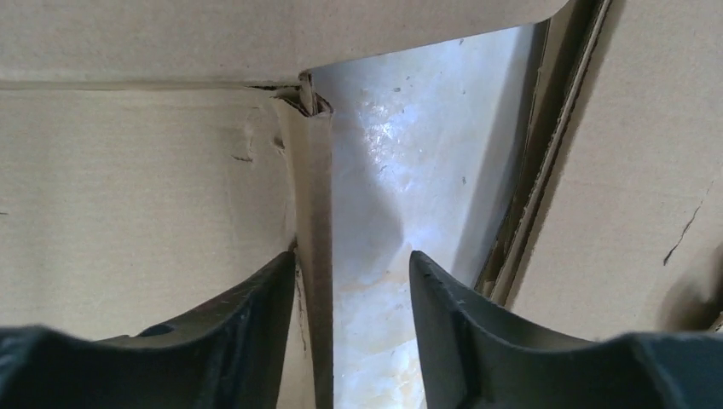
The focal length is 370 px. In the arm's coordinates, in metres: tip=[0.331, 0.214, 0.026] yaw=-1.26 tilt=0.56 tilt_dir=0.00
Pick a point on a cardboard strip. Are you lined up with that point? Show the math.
Cardboard strip: pixel (302, 106)
Spot straight below the gripper: (348, 248)
Offset right in the image ≈ -0.017 m
Offset up in the image ≈ 0.060 m
Image right, in the arm's axes = (cos(yaw), sin(yaw)) = (cos(-1.26), sin(-1.26)) = (0.306, -0.952)
Image up, in the arm's axes = (-sin(yaw), cos(yaw)) = (0.952, 0.306)
Move = offset right · image right + offset up · image up = -0.017 · (0.306, -0.952) + 0.060 · (0.952, 0.306) = (0.052, 0.035) m
New position = tip + move = (0.331, 0.214) + (0.052, 0.035) = (0.383, 0.249) m
Length of the move = √(0.052² + 0.035²) = 0.063 m
Lined up (within 0.02 m)? 0.063 ≥ 0.02, so no
